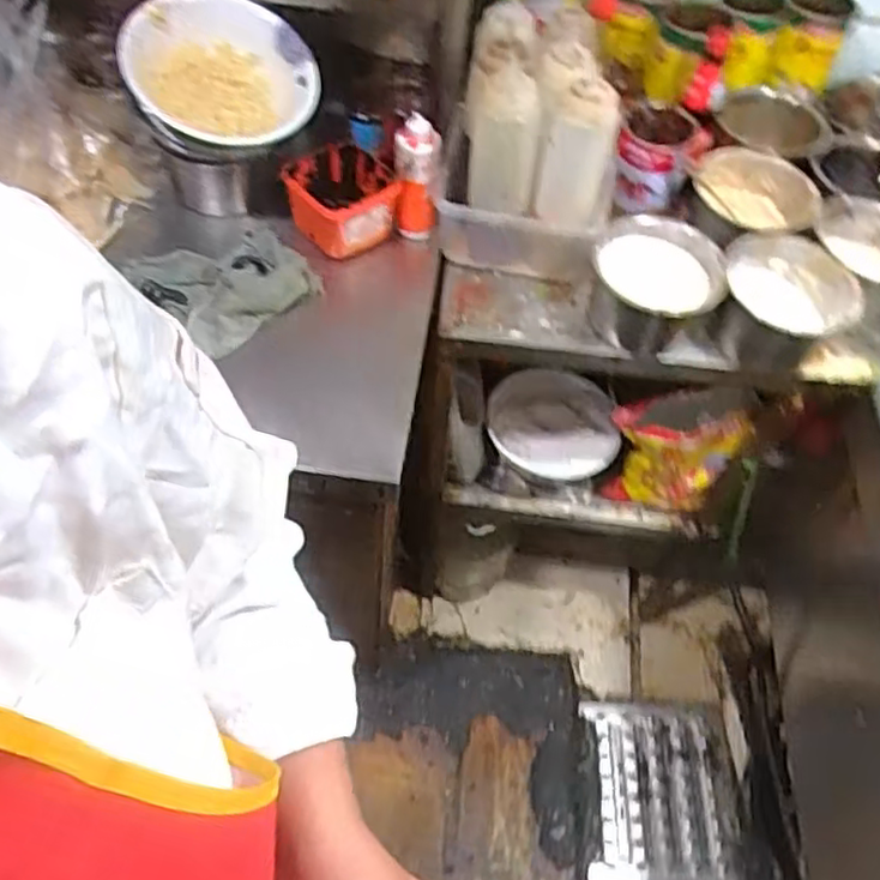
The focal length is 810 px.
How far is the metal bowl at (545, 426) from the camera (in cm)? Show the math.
Endpoints: (486, 428), (617, 428)
Physical size ~ 21.5 cm
Apparent size = 617 - 486 = 131 px
Depth = focal length * physical size / apparent size = 810 * 21.5 / 131 = 132.9 cm
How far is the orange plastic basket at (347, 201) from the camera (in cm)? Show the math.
Endpoints: (285, 190), (400, 190)
Physical size ~ 14.8 cm
Apparent size = 400 - 285 = 115 px
Depth = focal length * physical size / apparent size = 810 * 14.8 / 115 = 104.2 cm
